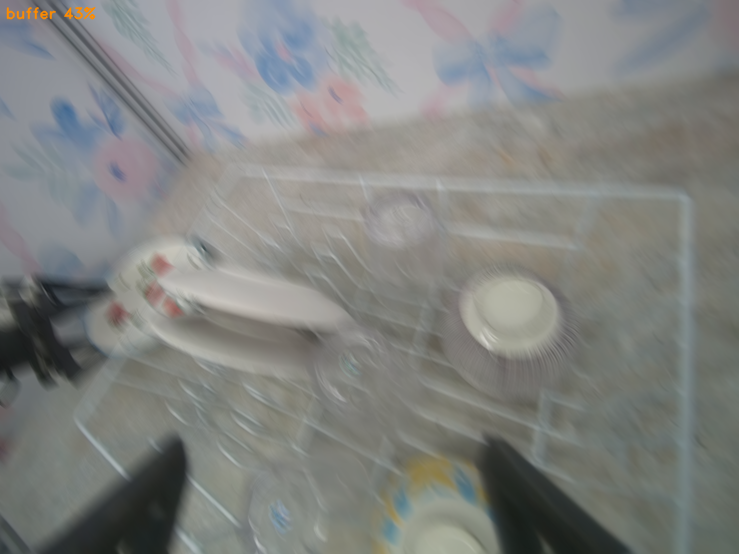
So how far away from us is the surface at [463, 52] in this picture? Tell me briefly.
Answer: Approximately 0.442 m.
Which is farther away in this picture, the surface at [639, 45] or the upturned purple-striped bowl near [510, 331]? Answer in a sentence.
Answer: It's the surface at [639, 45].
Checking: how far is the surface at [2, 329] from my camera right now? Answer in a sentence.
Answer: It's about 0.327 m away.
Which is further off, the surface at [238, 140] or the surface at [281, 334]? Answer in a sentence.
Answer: I think the surface at [238, 140].
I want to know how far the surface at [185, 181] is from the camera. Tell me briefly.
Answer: 0.666 m from the camera.
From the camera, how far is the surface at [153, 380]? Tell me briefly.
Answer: Close to 0.429 m.
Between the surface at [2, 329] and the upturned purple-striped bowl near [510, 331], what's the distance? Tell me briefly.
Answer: Somewhere around 0.558 m.
